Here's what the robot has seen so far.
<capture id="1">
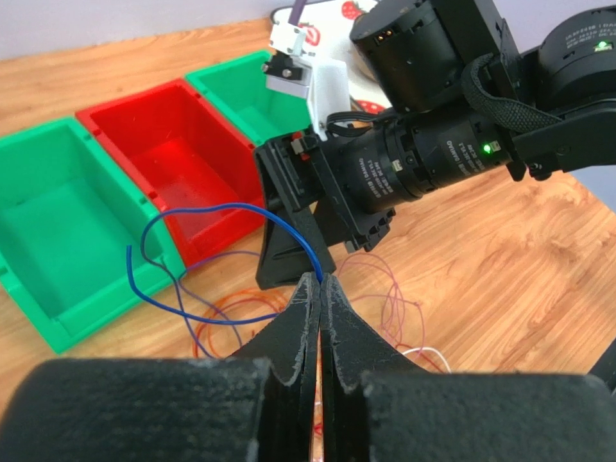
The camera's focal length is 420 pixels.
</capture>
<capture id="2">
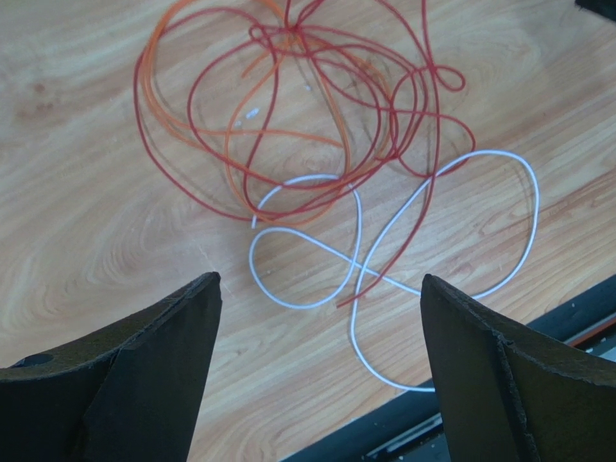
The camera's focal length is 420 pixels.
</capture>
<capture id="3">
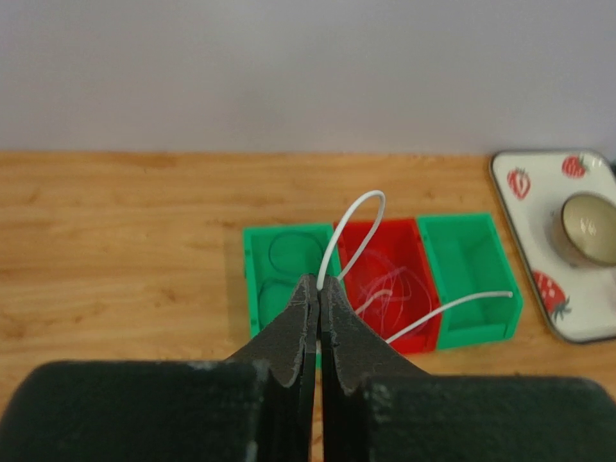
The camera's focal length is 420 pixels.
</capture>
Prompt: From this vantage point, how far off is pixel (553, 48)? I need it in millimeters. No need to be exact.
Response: Estimated at 554 millimeters.

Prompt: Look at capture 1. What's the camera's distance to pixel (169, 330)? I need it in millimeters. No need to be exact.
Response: I'd say 383 millimeters.

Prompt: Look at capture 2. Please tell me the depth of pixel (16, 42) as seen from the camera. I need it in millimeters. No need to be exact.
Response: Estimated at 249 millimeters.

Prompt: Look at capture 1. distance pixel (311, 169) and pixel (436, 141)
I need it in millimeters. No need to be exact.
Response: It comes to 87 millimeters.

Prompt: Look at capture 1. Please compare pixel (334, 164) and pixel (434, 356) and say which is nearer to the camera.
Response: That's pixel (334, 164).

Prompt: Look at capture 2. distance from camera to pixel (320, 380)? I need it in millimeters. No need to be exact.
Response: About 277 millimeters.

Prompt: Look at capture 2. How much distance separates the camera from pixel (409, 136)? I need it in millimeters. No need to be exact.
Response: The camera is 270 millimeters from pixel (409, 136).

